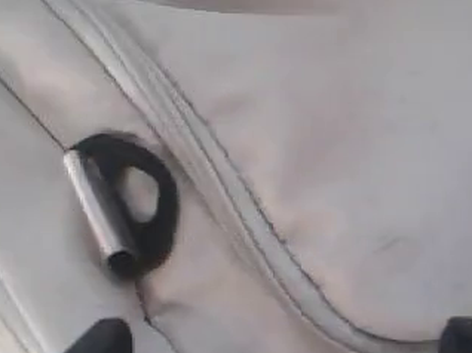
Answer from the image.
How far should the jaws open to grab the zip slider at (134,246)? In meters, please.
0.023
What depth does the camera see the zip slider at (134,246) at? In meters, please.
0.177
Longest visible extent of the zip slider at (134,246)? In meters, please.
0.036
